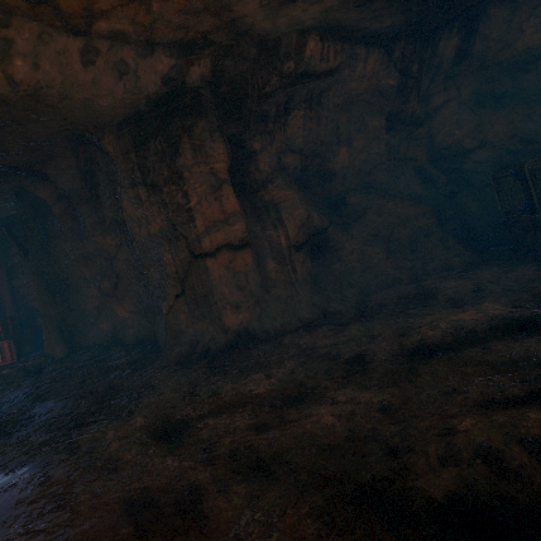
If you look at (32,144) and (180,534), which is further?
(32,144)

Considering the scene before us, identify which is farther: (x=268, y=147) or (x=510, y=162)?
(x=510, y=162)

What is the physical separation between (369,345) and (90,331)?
7957mm

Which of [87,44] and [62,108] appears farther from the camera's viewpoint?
[62,108]

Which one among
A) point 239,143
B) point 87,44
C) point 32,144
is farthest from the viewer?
point 239,143

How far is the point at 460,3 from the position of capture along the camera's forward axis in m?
8.01

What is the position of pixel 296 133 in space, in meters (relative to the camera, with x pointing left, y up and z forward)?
(-0.55, 3.08, 8.82)

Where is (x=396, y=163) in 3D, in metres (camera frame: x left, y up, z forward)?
(-3.19, 2.82, 10.68)

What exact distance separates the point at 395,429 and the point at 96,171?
7.32m

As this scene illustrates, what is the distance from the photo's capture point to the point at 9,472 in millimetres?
4073

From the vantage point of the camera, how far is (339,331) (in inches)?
252

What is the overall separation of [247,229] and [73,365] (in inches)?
192

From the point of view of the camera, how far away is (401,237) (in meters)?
9.34

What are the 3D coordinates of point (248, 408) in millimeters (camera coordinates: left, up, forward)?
(271, -1444, 4563)

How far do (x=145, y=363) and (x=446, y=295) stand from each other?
5.36m

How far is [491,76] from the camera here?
34.1 feet

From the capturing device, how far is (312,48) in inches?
283

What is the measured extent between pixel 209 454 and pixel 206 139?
16.3ft

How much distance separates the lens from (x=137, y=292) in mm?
8993

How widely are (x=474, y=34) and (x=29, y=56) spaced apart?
9344mm

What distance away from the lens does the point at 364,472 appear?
3.01 metres

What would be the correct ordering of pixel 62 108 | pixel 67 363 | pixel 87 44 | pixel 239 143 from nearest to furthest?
pixel 87 44
pixel 62 108
pixel 239 143
pixel 67 363

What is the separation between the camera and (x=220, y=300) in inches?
271
